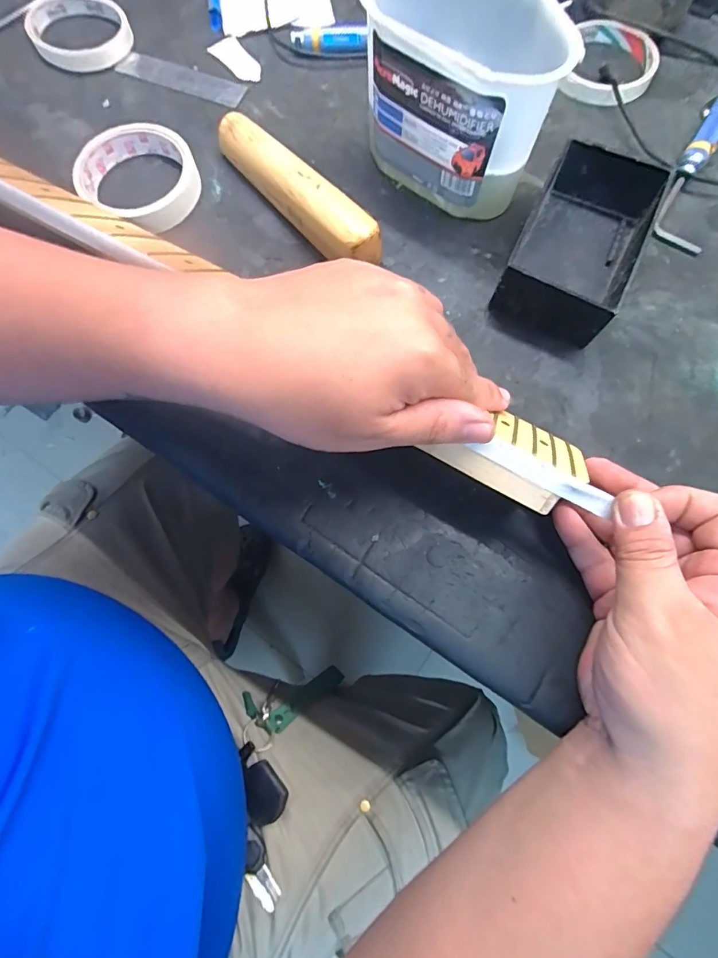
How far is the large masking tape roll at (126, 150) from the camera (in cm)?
34.4
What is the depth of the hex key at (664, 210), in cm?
33.5
